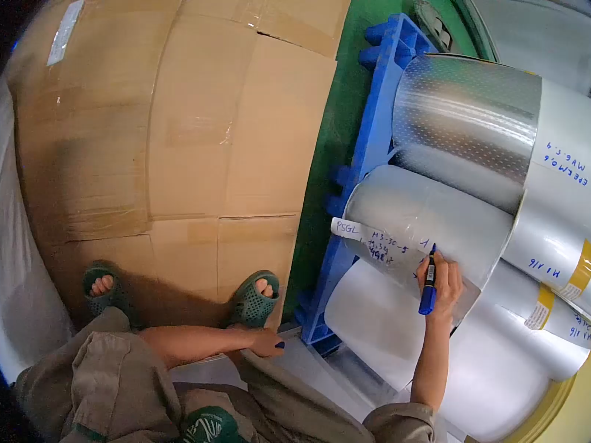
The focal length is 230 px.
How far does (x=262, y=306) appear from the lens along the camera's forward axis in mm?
469

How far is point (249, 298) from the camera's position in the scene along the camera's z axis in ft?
1.501

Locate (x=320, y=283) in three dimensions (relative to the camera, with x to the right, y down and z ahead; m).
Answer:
(0.072, 0.182, 0.652)

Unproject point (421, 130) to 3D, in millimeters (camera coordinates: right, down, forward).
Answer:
(287, -215, 440)

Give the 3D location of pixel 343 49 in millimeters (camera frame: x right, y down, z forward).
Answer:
(120, -485, 494)

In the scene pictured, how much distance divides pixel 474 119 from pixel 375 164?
10.69 inches

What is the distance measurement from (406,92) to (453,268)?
0.419 m

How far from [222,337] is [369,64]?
0.749 metres

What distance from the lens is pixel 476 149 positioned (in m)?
0.331

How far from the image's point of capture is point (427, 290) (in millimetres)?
289

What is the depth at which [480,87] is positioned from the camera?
287 millimetres

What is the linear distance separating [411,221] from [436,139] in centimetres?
20.4

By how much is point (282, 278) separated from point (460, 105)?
560mm

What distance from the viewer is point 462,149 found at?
14.35 inches

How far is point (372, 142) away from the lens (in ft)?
1.647

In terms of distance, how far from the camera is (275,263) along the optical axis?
0.490 m

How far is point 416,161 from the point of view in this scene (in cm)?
49.4
